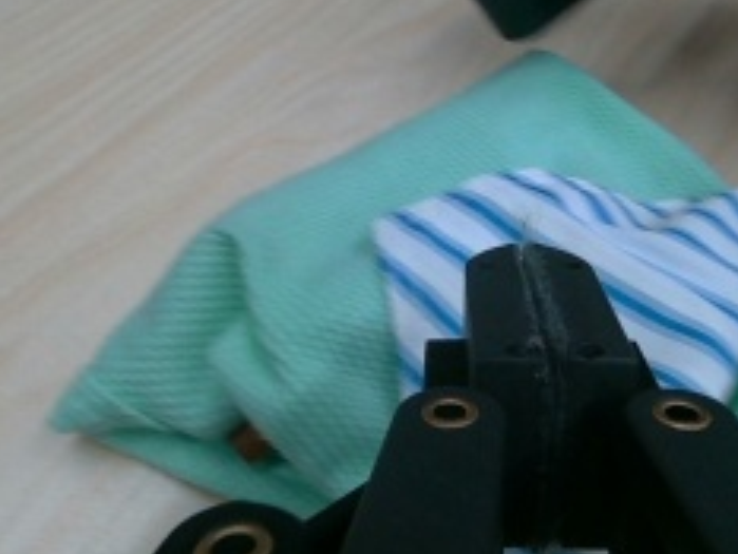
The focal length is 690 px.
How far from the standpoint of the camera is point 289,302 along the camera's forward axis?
0.16m

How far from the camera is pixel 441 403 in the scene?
0.07m

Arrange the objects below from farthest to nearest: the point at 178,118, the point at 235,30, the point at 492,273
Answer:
the point at 235,30 > the point at 178,118 > the point at 492,273

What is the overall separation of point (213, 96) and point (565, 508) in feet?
0.62

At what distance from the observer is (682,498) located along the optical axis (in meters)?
0.05

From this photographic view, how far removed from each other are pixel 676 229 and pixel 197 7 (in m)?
0.19

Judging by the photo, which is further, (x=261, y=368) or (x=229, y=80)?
(x=229, y=80)

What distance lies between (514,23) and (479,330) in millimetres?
142

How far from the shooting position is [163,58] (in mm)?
237

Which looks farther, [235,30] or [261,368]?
[235,30]

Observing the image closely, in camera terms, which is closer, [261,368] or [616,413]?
[616,413]

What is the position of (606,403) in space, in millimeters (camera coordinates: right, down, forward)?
(26, 14, 73)

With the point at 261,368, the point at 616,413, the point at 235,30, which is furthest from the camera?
the point at 235,30

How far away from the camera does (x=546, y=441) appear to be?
75 mm

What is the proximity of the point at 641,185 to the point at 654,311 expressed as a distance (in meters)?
0.07

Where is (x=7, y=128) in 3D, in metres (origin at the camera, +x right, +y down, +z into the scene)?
(-0.106, -0.045, 0.219)

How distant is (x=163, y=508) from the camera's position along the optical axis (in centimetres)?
16.6

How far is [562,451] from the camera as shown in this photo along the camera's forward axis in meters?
0.07

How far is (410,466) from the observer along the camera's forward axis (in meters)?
0.06

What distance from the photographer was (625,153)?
0.19 meters

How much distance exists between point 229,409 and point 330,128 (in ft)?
0.34

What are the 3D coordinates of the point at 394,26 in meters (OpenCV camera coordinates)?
(0.010, -0.092, 0.251)

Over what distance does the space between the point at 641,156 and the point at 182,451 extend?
142mm
